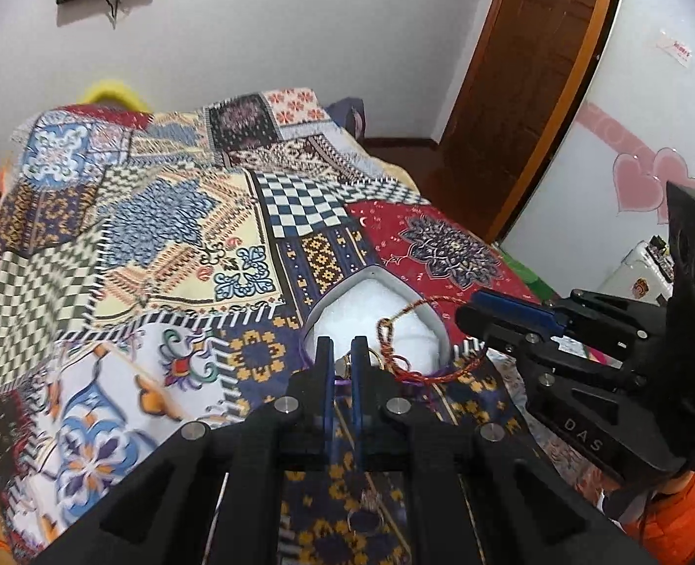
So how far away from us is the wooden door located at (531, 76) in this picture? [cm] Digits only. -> 119.1
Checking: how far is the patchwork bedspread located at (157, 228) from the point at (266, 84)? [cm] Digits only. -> 125.8
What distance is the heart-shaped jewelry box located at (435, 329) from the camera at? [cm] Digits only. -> 20.4
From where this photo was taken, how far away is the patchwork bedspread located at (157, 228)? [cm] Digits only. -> 24.6
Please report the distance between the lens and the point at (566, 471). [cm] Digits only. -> 15.3
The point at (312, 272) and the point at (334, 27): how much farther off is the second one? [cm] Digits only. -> 79.4
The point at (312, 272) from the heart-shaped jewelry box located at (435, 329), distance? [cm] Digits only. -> 11.7
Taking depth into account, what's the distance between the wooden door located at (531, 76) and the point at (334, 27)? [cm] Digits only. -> 113.2
